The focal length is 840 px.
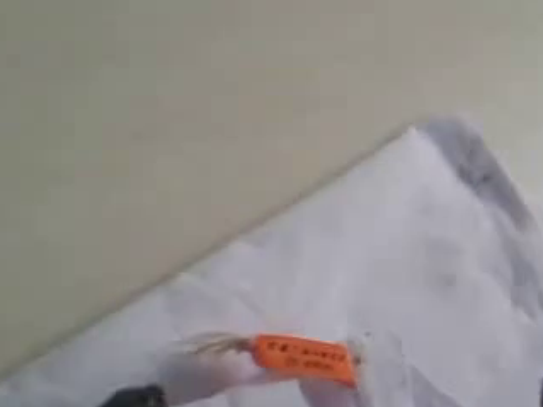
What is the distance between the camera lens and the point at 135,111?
14.91 inches

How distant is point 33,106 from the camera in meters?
0.364

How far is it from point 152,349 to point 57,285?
0.044m

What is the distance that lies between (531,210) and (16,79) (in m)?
0.252

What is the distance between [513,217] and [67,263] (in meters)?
0.216

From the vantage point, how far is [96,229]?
0.347 meters

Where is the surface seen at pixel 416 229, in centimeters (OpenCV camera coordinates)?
(6.9, 1.2, 39.6)

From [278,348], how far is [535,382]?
12.6 cm

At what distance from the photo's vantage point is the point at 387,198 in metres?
0.398

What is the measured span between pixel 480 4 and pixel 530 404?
0.236 m

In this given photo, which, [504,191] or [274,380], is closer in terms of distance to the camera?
[274,380]

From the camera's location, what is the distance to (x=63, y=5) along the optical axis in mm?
392

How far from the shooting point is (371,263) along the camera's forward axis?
38.0cm

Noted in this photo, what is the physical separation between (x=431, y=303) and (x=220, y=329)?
0.331ft

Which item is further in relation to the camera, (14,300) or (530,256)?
(530,256)

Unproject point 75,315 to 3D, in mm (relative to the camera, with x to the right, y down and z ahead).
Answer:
(-75, 43, 329)

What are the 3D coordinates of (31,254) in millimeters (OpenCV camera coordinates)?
(-92, 20, 335)

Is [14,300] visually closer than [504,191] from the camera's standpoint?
Yes

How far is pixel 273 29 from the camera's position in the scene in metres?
0.424

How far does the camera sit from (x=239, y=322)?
1.139 feet

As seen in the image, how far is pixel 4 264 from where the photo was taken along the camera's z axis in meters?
0.330
